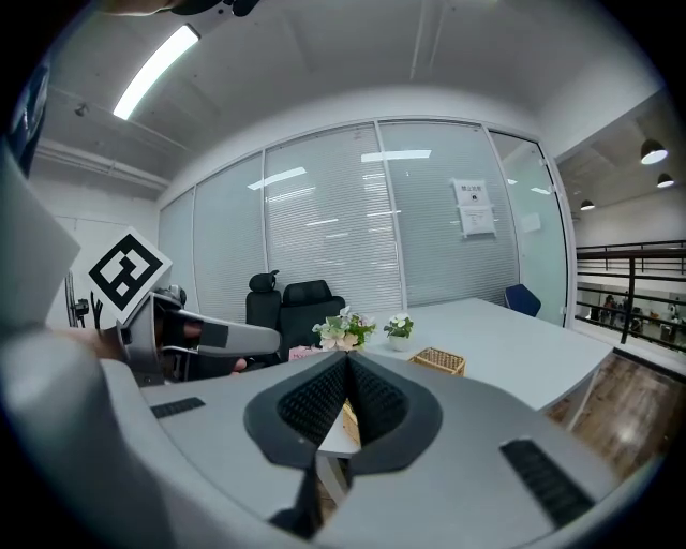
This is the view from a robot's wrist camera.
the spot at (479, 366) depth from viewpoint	37.4 cm
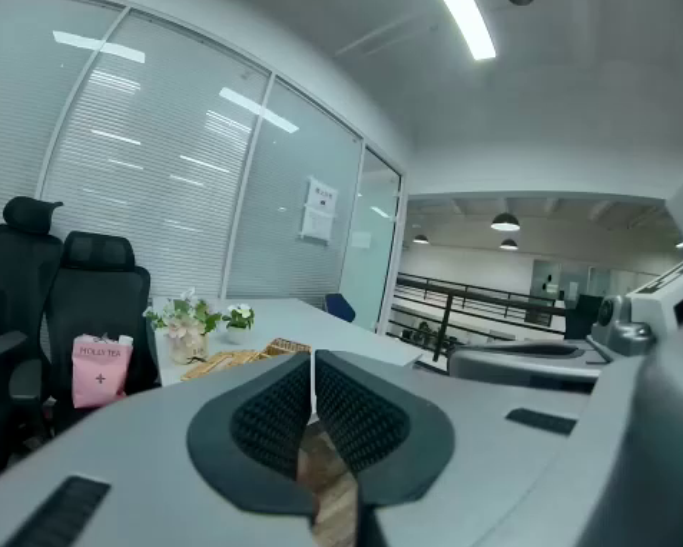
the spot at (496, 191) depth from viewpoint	219.5 cm
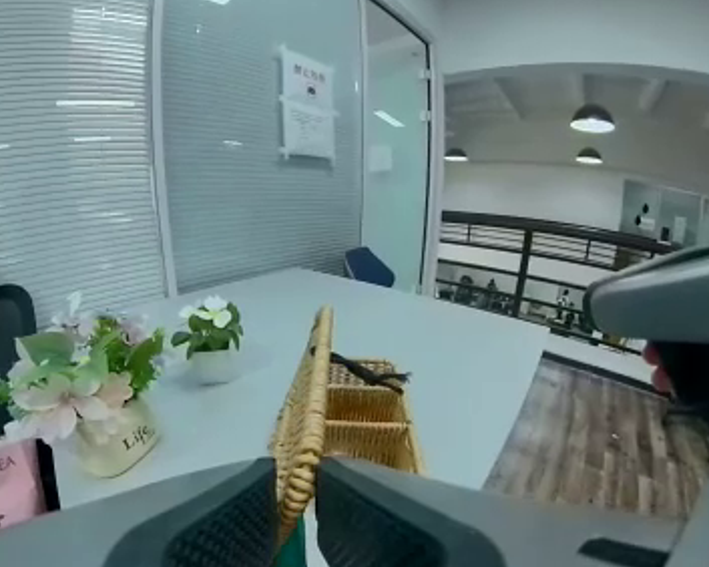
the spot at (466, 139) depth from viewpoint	384.3 cm
